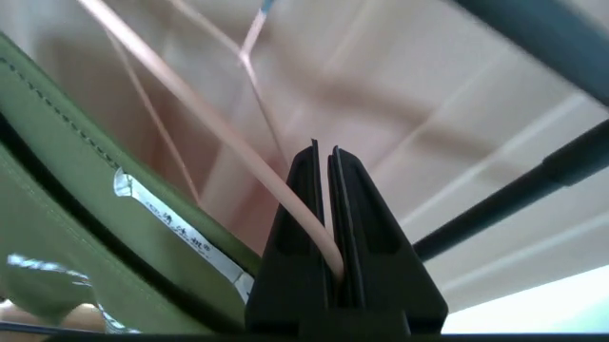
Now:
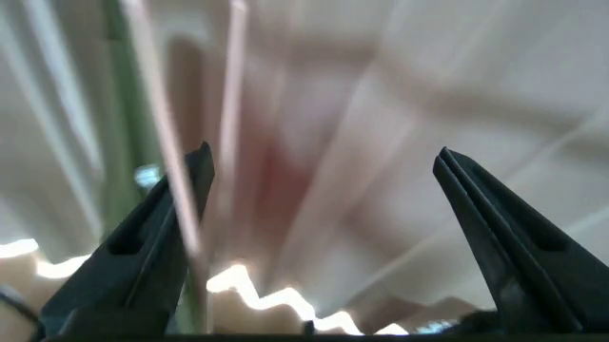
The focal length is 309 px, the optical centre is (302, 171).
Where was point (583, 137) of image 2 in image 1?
[436, 130]
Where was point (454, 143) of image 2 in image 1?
[335, 131]
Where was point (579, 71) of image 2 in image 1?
[428, 72]
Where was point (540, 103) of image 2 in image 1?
[402, 97]
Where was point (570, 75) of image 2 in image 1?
[422, 75]
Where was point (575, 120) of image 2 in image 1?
[429, 115]
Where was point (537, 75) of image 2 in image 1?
[397, 72]
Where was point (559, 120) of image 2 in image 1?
[418, 114]
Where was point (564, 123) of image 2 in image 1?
[421, 117]
